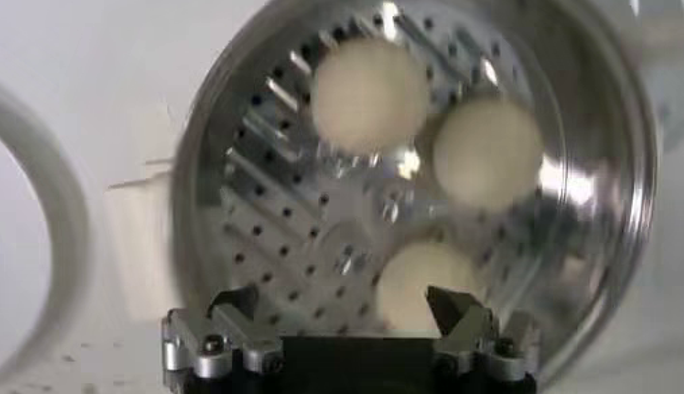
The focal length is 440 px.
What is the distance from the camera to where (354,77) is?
0.830 feet

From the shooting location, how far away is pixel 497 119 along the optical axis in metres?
0.292

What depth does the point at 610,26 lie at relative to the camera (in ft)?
0.829

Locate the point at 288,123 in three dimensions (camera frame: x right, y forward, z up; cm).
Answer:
(-3.6, 29.4, 4.9)

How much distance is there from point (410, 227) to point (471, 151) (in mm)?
73

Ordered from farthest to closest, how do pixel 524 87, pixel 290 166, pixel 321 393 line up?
pixel 524 87 > pixel 290 166 > pixel 321 393

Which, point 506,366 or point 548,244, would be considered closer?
point 506,366

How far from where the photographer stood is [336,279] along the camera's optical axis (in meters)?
0.328

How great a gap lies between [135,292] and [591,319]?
11.60 inches

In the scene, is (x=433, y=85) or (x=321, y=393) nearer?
(x=321, y=393)

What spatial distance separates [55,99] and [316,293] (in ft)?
0.962

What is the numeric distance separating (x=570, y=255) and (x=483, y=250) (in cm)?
6.2

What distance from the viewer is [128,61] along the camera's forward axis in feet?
1.286

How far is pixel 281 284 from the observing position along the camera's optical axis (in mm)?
319

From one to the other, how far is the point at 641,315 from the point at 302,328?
52.4 cm

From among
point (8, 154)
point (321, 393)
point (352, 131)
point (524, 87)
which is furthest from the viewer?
point (8, 154)

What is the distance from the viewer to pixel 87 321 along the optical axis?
1.437 ft

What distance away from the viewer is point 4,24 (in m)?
0.361

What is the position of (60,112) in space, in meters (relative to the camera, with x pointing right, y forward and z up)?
(-0.257, 0.387, 0.077)

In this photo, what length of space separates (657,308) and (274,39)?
63.7 centimetres

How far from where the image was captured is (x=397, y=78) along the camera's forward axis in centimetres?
25.6

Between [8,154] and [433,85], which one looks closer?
[433,85]

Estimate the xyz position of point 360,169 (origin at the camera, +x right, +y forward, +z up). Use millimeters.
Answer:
(13, 313, 20)
